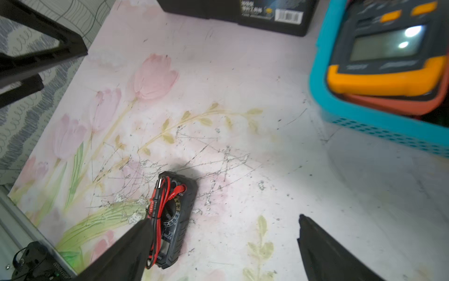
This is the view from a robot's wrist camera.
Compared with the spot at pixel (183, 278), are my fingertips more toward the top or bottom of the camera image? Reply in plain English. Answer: The fingertips are nearer the top of the camera image than the spot at pixel (183, 278).
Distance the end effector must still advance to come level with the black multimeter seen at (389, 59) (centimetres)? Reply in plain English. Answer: In the pointing direction, the distance still to close between the jaws and the black multimeter seen at (389, 59) is 7.6 centimetres.
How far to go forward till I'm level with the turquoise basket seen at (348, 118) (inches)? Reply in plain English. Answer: The remaining forward travel before the fingers are even with the turquoise basket seen at (348, 118) is 2.7 inches.
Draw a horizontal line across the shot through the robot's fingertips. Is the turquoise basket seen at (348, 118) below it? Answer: No.
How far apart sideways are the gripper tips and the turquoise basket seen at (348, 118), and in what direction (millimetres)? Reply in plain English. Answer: The lateral offset of the turquoise basket seen at (348, 118) from the gripper fingertips is 109 millimetres to the right.
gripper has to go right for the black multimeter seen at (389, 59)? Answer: yes
